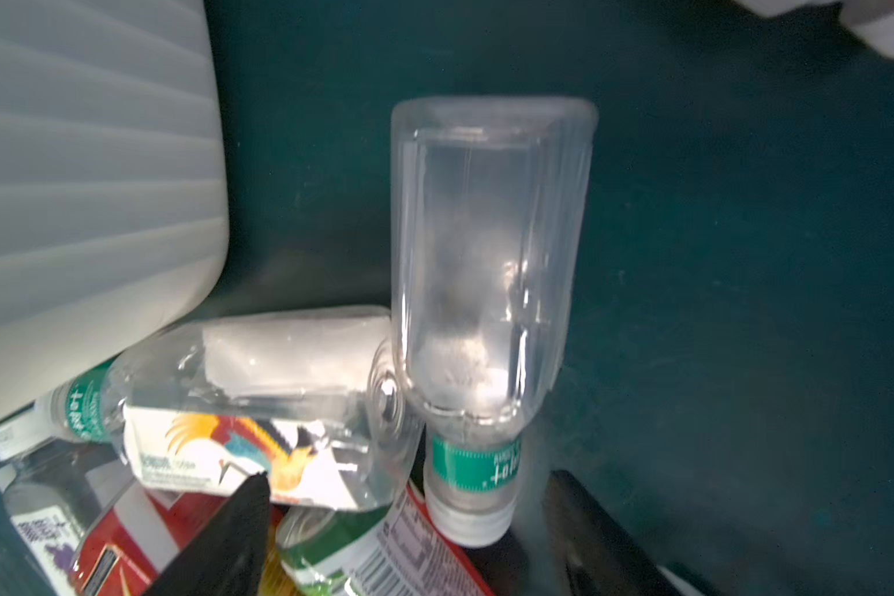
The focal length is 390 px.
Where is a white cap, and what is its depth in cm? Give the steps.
Pixel: (473, 531)
Edges: (429, 512), (510, 524)
Size in pixels = √((510 − 429)² + (524 − 512)²) = 82 px
Actual size ≈ 3.3 cm
Depth = focal length × actual size ÷ size in pixels = 390 × 3.3 ÷ 82 = 15.7 cm
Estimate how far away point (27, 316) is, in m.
0.105
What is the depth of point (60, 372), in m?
0.123
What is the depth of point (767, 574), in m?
0.175
